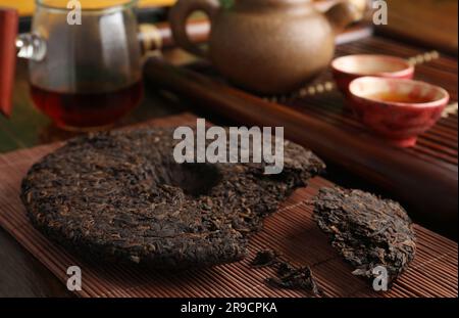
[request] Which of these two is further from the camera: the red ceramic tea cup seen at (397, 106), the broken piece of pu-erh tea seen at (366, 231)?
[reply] the red ceramic tea cup
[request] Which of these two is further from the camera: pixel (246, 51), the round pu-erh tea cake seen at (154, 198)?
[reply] pixel (246, 51)
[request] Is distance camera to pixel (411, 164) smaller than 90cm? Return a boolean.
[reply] true
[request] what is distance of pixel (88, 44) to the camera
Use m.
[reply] roughly 0.825m
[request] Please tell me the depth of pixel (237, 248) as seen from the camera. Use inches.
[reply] roughly 24.7in
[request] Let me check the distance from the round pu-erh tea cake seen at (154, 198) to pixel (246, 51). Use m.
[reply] roughly 0.249m
